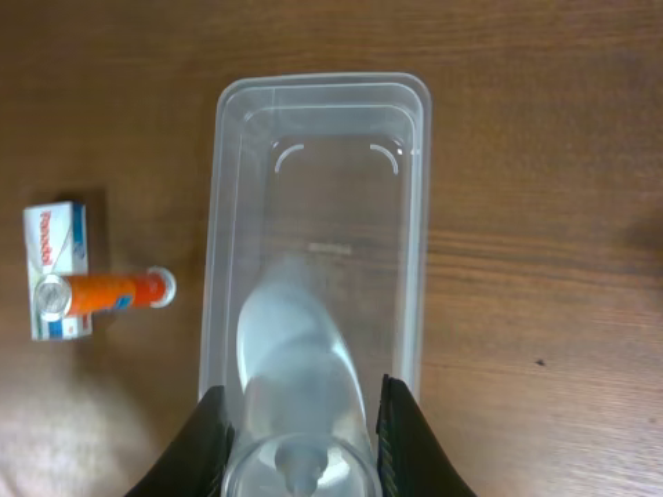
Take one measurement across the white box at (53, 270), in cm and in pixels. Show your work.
Physical size ≈ 5.3 cm
Endpoints: (28, 272), (87, 269)
Size in the image = √((87 − 28)² + (272 − 269)²) = 59 px
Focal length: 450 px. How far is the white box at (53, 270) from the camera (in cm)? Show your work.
Depth = focal length × physical size / size in the image = 450 × 5.3 / 59 = 40.4 cm
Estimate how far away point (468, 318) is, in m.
0.34
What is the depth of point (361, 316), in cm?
36.3
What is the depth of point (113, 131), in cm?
42.5
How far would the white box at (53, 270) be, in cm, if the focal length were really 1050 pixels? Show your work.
Depth = focal length × physical size / size in the image = 1050 × 5.3 / 59 = 94.3 cm
